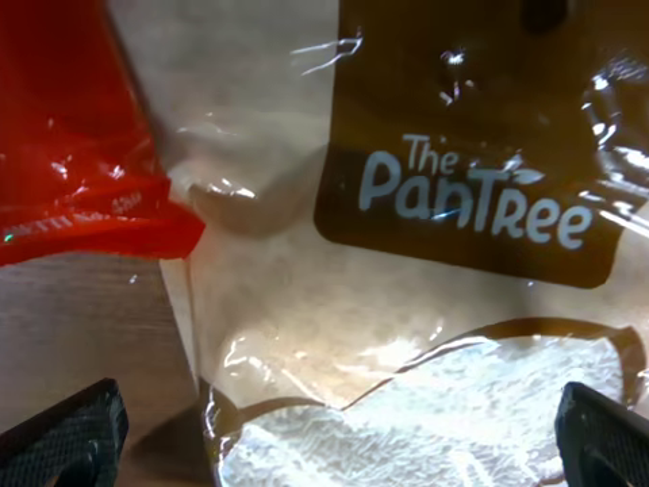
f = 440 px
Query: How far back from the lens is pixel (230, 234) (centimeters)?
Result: 10.0 cm from the camera.
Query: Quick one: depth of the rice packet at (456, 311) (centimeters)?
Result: About 10.0 cm.
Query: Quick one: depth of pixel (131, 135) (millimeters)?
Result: Around 86 mm.
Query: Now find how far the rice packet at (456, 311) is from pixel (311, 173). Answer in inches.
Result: About 1.8 in.
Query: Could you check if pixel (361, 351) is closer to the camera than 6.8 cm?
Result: no
